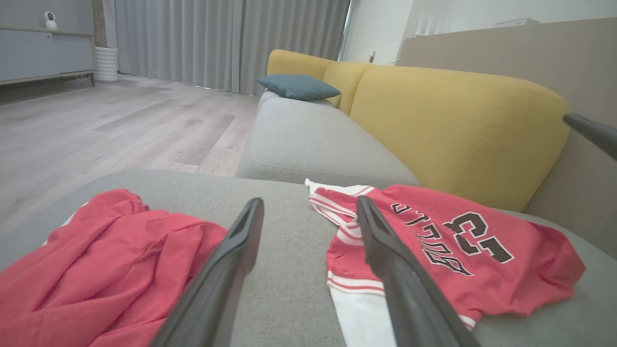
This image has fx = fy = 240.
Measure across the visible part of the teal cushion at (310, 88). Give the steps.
Actual span ≈ 64.3 cm
Edge pixels: (257, 80), (340, 93)
Span in pixels = sqrt((340 - 257)^2 + (93 - 80)^2) = 84 px
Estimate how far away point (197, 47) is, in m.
3.16
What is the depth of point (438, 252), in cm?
33.2
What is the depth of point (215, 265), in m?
0.07
